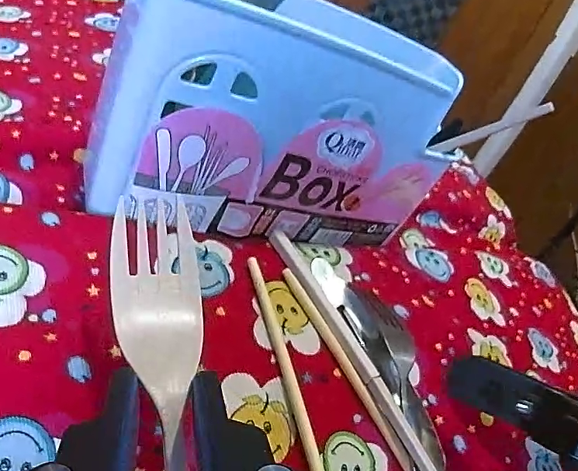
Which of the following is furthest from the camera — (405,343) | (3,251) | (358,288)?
(358,288)

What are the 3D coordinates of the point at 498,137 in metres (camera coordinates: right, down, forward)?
(0.729, -0.327, 1.506)

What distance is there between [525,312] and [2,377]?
0.329 m

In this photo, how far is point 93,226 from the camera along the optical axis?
194 millimetres

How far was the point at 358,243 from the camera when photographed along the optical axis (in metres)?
0.283

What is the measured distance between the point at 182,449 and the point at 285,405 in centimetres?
7.0

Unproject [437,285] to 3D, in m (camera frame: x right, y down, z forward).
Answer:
(0.092, 0.029, 0.285)

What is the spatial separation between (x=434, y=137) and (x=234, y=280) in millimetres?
138

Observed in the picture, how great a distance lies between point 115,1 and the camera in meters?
0.399

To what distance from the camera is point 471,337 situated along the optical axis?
262 millimetres

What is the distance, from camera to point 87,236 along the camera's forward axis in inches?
7.43

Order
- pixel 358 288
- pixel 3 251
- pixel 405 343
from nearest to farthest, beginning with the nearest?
pixel 3 251 < pixel 405 343 < pixel 358 288

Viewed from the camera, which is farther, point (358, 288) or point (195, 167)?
point (358, 288)

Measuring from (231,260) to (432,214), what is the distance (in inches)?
8.76

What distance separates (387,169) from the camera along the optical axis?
0.785ft

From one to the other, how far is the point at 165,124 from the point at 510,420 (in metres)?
0.178

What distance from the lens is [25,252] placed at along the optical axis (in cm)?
16.8

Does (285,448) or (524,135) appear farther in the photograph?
(524,135)

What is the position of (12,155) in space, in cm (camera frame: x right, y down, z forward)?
(-14.0, -4.3, 21.5)

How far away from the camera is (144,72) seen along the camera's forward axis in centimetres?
16.5

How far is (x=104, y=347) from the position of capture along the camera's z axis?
0.157m

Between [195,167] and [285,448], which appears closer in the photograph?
[285,448]

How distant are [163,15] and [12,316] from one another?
12.0 centimetres
